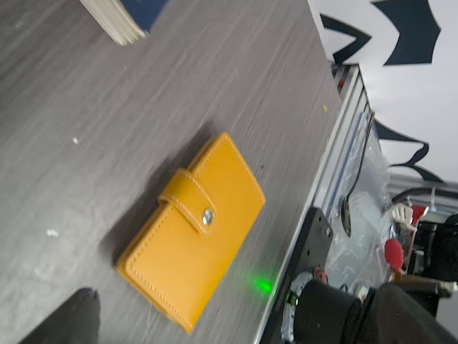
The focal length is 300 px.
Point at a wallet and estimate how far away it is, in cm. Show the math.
Position in the image: (192, 232)
Edge pixels: (151, 302), (242, 157)
Size in pixels = sqrt((242 - 151)^2 + (302 - 157)^2) = 171 px
Actual size ≈ 10.6 cm
Distance = focal length * actual size / size in pixels = 300 * 10.6 / 171 = 18.6 cm
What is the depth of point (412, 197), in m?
0.587
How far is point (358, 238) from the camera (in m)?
0.477
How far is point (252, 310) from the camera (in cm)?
27.9
